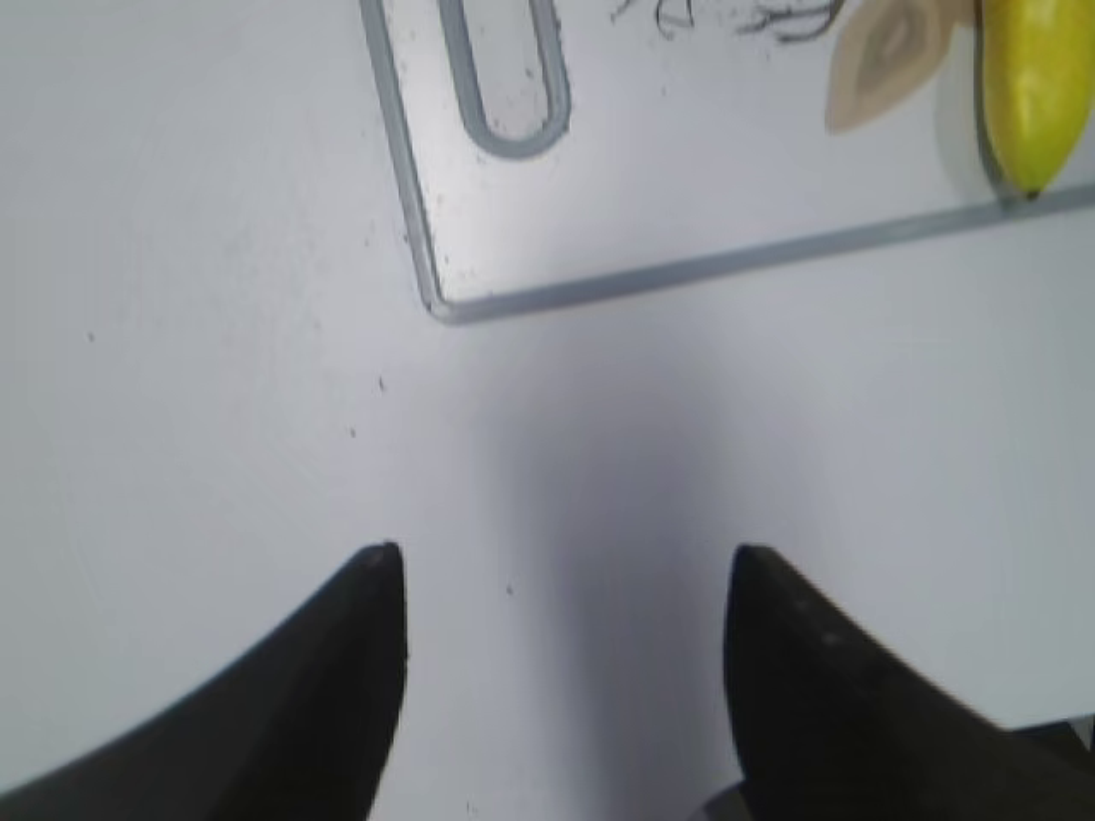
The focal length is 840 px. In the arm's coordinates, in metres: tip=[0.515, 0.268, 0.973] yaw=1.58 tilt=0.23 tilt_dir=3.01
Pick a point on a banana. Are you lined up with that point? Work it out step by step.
Banana: pixel (1039, 41)
Going straight down, the gripper lands at: (540, 401)
Gap right in the picture: about 0.158 m
Gap up in the picture: about 0.124 m
Picture right, in the arm's axes = (cos(yaw), sin(yaw)) = (cos(1.58), sin(1.58)) = (-0.009, 1.000)
Picture up, in the arm's axes = (-sin(yaw), cos(yaw)) = (-1.000, -0.009)
Move = gap right * picture right + gap up * picture up = 0.158 * (-0.009, 1.000) + 0.124 * (-1.000, -0.009) = (-0.125, 0.157) m
Goal = tip + move = (0.515, 0.268) + (-0.125, 0.157) = (0.390, 0.425) m
Distance to move = sqrt((-0.125)^2 + 0.157^2) = 0.201 m
Lined up (within 0.02 m)? 0.201 >= 0.02, so no
